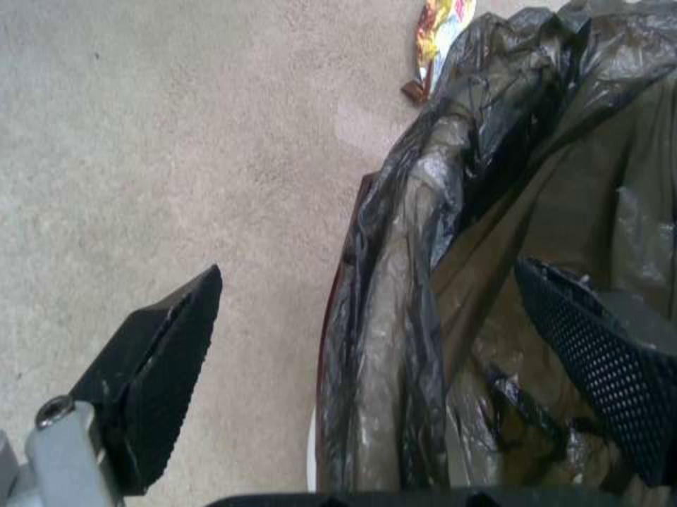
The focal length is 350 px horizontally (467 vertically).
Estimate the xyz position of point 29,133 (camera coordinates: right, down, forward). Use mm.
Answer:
(-304, -94, 337)

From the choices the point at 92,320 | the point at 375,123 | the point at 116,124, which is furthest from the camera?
the point at 375,123

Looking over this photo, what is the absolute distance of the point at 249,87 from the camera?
16.36 inches

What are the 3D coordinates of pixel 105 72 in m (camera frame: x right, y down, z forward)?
(-0.257, -0.156, 0.379)

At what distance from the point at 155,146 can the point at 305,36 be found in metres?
0.221

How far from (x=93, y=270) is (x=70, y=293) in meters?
0.023

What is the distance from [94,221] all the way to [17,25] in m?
0.198

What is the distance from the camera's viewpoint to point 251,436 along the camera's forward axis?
12.07 inches

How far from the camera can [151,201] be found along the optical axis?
345 millimetres

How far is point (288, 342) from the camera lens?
33.7cm

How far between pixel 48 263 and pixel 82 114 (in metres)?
0.128

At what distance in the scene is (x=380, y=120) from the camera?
0.448 meters

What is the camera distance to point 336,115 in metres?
0.433

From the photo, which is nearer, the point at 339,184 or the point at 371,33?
the point at 339,184

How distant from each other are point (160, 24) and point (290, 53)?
6.16 inches

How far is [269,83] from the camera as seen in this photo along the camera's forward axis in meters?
0.425

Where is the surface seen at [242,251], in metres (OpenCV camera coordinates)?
(-0.097, -0.006, 0.352)

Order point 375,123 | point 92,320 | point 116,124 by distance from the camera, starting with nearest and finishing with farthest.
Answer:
point 92,320
point 116,124
point 375,123

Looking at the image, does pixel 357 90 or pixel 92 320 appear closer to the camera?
pixel 92 320

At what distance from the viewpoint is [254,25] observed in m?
0.447

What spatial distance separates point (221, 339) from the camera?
32.3 cm

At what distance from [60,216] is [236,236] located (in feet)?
0.524
